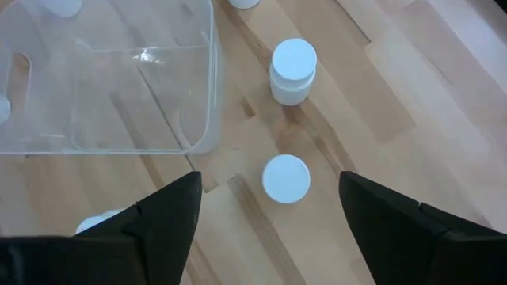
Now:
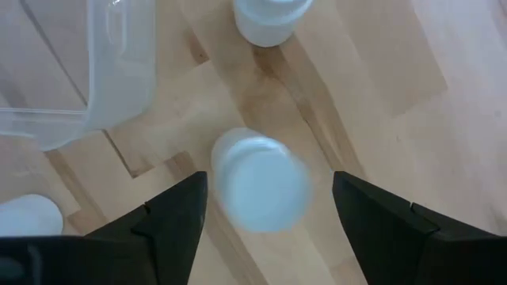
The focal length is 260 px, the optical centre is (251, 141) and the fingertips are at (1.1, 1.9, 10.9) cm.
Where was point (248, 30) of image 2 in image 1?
[279, 95]
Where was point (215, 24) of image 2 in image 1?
[259, 93]
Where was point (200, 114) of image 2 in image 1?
[250, 148]
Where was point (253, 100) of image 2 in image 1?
[284, 138]
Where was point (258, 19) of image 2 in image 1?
[285, 88]
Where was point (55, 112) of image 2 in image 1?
[162, 150]
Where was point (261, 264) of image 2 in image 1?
[297, 261]
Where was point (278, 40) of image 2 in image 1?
[298, 101]
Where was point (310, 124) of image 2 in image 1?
[323, 151]
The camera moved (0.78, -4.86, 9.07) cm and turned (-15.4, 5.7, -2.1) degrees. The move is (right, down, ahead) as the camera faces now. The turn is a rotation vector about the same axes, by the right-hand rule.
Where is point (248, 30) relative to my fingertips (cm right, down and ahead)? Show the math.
In image 1: (279, 95)
Lens distortion: small, but there's too little parallax to triangulate reliably
Depth ≈ 15.2 cm
Right of the camera = (x - centre x) × depth / focal length = (248 - 251) × 15.2 / 260 = -0.2 cm
Down from the camera = (y - centre y) × depth / focal length = (30 - 141) × 15.2 / 260 = -6.5 cm
Offset = (right, down, depth) - fingertips = (-0.2, -6.5, 15.2) - (1.1, 1.9, 10.9) = (-1.3, -8.4, 4.3) cm
Would the fingertips close on that exact spot? no
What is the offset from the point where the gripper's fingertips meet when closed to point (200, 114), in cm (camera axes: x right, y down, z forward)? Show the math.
In image 1: (250, 148)
Lens distortion: small
Corrected for the turn = (250, 148) rotated by (15.4, -5.7, 2.1) degrees = (225, 76)
Disparity in y = 76 - 114 = -38 px
Pixels from centre = 76 - 141 = -65 px
Depth = (focal length × move down - pixels from centre × move ahead) / disparity = (260 × (-4.86) - (-65) × 9.07) / (-38) = (-1263.6 - (-589.55)) / (-38) = -674.05 / (-38) = 17.7 cm
Right of the camera = (x - centre x) × depth / focal length = (200 - 251) × 17.7 / 260 = -3.5 cm
Down from the camera = (y - centre y) × depth / focal length = (114 - 141) × 17.7 / 260 = -1.8 cm
Offset = (right, down, depth) - fingertips = (-3.5, -1.8, 17.7) - (1.1, 1.9, 10.9) = (-4.6, -3.7, 6.8) cm
Would the fingertips close on that exact spot? no
